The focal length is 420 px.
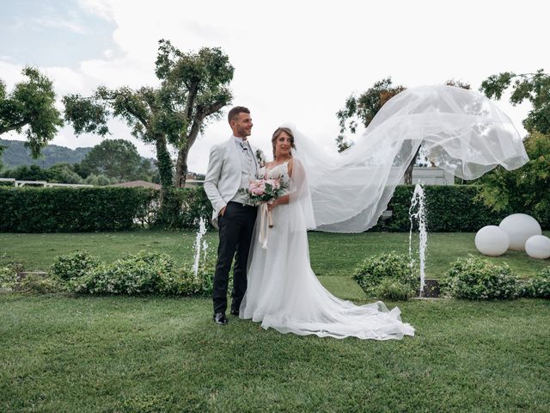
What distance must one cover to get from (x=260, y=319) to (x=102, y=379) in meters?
2.00

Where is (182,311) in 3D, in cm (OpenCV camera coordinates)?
(-125, 141, 570)

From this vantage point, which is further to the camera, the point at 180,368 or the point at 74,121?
the point at 74,121

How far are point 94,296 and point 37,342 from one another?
2.07 m

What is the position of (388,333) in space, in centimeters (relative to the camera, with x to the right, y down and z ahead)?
(129, 143, 477)

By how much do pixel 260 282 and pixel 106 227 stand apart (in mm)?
13682

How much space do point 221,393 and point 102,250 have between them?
30.4 feet

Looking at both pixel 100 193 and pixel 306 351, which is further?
pixel 100 193

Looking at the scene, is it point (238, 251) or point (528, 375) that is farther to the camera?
point (238, 251)

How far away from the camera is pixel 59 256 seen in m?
7.62

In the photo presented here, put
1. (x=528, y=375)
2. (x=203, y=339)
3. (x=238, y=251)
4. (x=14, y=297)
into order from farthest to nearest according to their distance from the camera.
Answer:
(x=14, y=297) > (x=238, y=251) > (x=203, y=339) > (x=528, y=375)

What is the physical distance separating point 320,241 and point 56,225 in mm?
10793

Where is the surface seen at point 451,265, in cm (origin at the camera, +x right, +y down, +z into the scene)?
(347, 116, 829)

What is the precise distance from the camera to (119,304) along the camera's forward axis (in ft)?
19.9

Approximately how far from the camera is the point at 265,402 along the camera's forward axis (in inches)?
128

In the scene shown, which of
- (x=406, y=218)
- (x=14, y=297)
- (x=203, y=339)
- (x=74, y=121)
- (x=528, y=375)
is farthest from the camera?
(x=74, y=121)

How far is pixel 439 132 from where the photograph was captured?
16.8 ft

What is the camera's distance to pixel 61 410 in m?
3.11

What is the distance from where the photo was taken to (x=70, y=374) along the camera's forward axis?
3701 mm

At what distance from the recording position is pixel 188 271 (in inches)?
275

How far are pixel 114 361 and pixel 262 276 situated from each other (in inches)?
77.2

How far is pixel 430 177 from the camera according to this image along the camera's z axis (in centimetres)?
2838

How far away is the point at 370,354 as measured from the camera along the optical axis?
420cm
